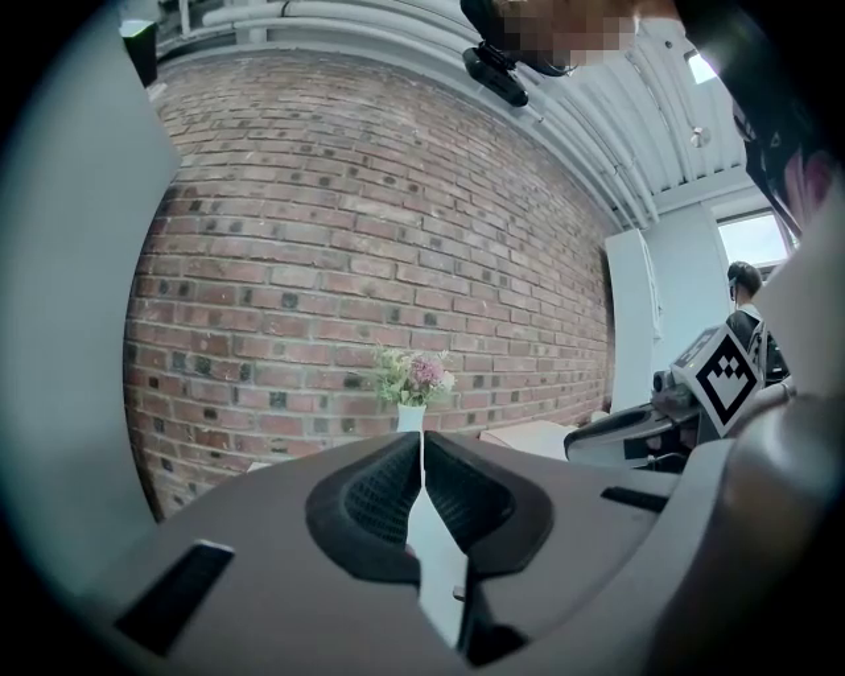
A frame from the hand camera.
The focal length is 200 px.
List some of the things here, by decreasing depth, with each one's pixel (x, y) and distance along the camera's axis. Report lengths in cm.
white flower vase: [411, 419]; 39.5 cm
flower bouquet: [408, 379]; 39.0 cm

